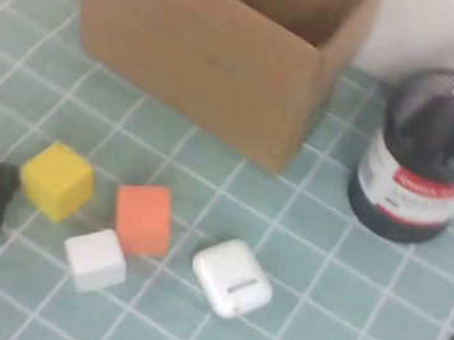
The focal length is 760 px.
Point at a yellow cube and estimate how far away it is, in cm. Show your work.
Pixel: (57, 178)
Edge pixels: (37, 155), (80, 207)
Size in the image = √((80 - 37)² + (207 - 155)²) = 67 px
Real size ≈ 4.7 cm
Distance = focal length · real size / size in the image = 760 · 4.7 / 67 = 53.3 cm
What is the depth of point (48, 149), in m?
0.53
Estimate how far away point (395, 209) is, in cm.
54.4
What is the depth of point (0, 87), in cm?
59.6
